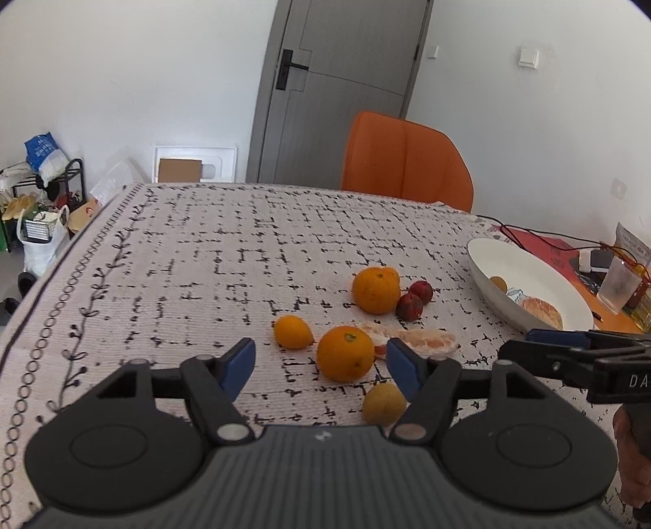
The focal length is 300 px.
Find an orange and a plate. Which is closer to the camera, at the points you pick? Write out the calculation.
Orange: at (344, 351), depth ≈ 18.3 cm
Plate: at (521, 269), depth ≈ 38.4 cm
Comparison: 18.3 < 38.4
Closer to the camera: orange
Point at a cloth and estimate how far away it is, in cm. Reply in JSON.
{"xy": [175, 272], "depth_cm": 25.0}
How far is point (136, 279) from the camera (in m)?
0.228
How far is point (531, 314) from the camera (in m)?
0.244
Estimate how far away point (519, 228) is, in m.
0.678
